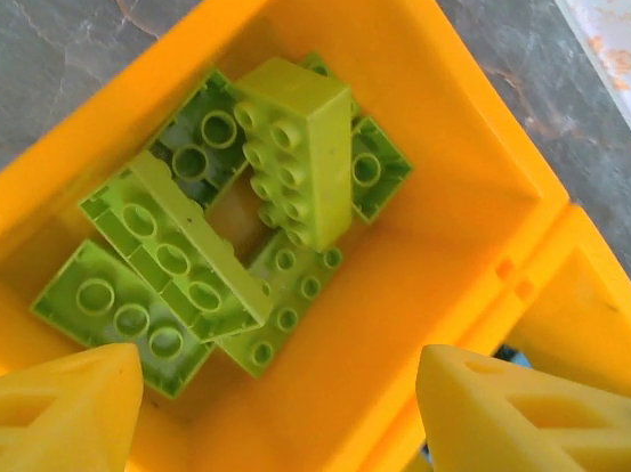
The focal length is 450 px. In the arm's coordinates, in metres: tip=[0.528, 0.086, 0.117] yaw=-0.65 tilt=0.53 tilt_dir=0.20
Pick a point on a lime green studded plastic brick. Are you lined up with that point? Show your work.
Lime green studded plastic brick: at (97, 301)
Where the gripper would land: (213, 291)
Error right in the picture ≈ -0.039 m
Error up in the picture ≈ -0.005 m
Picture right, in the arm's axes = (cos(yaw), sin(yaw)) = (cos(-0.65), sin(-0.65)) = (0.796, -0.605)
Picture up, in the arm's axes = (-sin(yaw), cos(yaw)) = (0.605, 0.796)
Move = error right × picture right + error up × picture up = -0.039 × (0.796, -0.605) + (-0.005) × (0.605, 0.796) = (-0.034, 0.020) m
New position = tip + move = (0.528, 0.086) + (-0.034, 0.020) = (0.494, 0.106) m
Length of the move = √((-0.034)² + 0.020²) = 0.039 m
Lined up (within 0.02 m)? 0.039 ≥ 0.02, so no
